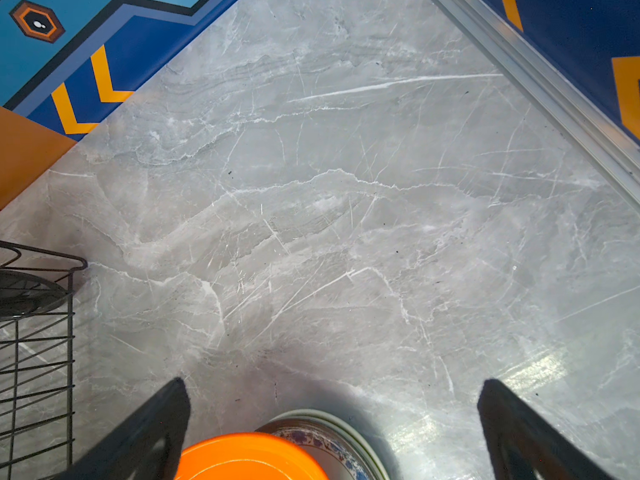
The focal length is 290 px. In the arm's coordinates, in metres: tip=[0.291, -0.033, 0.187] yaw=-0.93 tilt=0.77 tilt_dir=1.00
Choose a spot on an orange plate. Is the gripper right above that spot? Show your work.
Orange plate: at (255, 463)
Going straight down, the gripper lands at: (397, 337)
Error right in the image ≈ -0.099 m
Error up in the image ≈ -0.078 m
Image right, in the arm's axes = (cos(yaw), sin(yaw)) = (cos(-0.93), sin(-0.93)) = (0.598, -0.802)
Image up, in the arm's axes = (-sin(yaw), cos(yaw)) = (0.802, 0.598)
Move = error right × image right + error up × image up = -0.099 × (0.598, -0.802) + (-0.078) × (0.802, 0.598) = (-0.122, 0.033) m
New position = tip + move = (0.291, -0.033) + (-0.122, 0.033) = (0.169, 0.000) m
Length of the move = √((-0.122)² + 0.033²) = 0.126 m
Lined up (within 0.02 m)? 0.126 ≥ 0.02, so no
